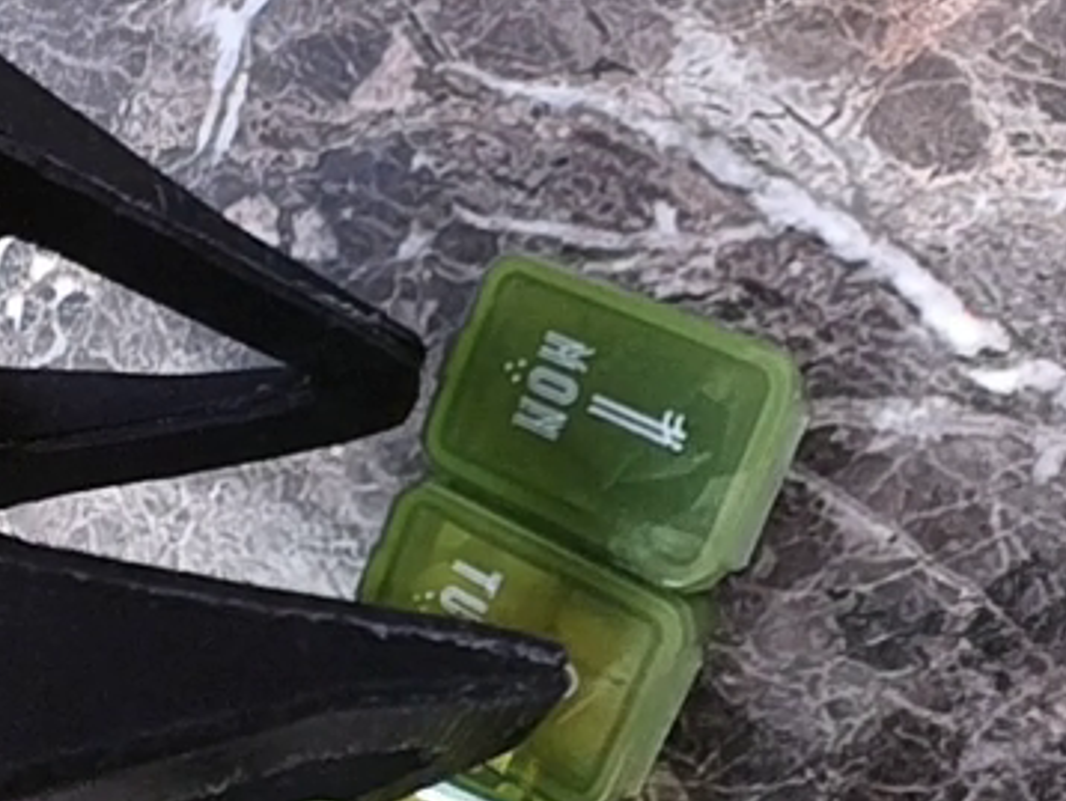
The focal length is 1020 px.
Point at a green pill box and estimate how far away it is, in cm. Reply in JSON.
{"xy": [626, 424], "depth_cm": 11.0}
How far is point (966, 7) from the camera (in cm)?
12.2
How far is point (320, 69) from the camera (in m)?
0.166
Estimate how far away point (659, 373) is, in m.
0.109
